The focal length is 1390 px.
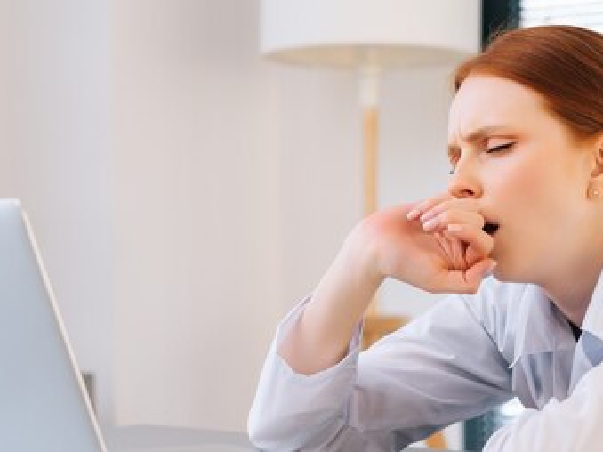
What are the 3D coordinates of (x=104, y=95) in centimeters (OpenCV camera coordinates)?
(-38, -25, 269)

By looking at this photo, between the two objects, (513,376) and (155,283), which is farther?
(155,283)

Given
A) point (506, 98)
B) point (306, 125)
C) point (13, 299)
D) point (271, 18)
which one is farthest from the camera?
point (306, 125)

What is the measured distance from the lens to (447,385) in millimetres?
1492

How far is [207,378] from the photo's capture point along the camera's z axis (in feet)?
9.57

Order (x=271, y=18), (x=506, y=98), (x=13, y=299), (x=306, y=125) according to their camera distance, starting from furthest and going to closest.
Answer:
1. (x=306, y=125)
2. (x=271, y=18)
3. (x=506, y=98)
4. (x=13, y=299)

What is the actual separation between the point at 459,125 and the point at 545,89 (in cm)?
9

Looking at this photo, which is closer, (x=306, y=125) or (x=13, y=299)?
(x=13, y=299)

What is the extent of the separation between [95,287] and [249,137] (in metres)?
0.53

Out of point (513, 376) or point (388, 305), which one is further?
point (388, 305)

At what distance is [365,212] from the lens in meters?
2.60

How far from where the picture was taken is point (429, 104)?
2924mm

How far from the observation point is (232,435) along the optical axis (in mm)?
1517

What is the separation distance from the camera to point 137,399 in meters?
2.75

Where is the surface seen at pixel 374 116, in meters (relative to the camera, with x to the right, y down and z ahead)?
(0.14, -0.21, 2.67)

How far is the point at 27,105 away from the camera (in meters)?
2.81

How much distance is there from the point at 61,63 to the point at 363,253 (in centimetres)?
157

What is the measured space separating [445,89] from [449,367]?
1470mm

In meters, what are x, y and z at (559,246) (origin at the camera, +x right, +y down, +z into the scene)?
(0.24, 0.02, 1.32)

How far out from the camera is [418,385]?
4.82 ft

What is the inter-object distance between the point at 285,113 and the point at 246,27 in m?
0.20

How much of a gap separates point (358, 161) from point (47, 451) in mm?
2011

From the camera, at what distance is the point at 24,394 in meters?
1.02
